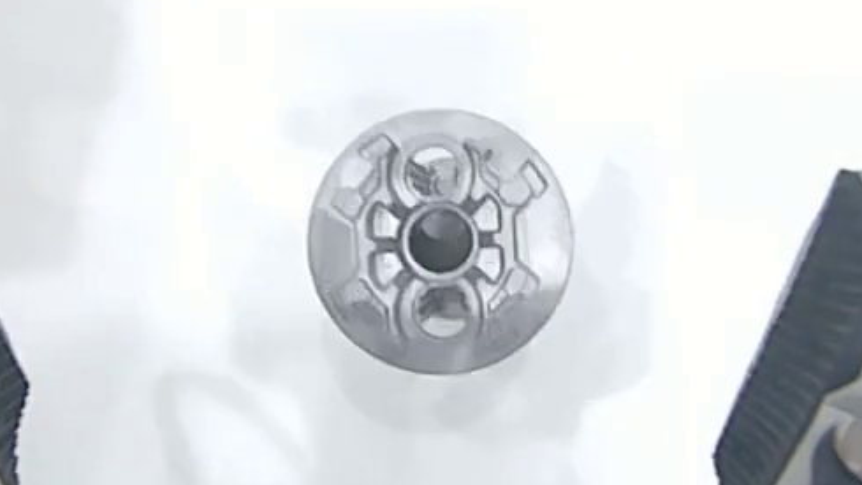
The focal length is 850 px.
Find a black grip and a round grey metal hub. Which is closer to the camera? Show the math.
Black grip: at (831, 313), depth ~ 8.9 cm
Round grey metal hub: at (438, 224), depth ~ 18.8 cm
Compare the depths: 8.9 < 18.8
Closer to the camera: black grip
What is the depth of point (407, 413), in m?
0.246
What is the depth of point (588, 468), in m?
0.239
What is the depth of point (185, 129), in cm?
25.6
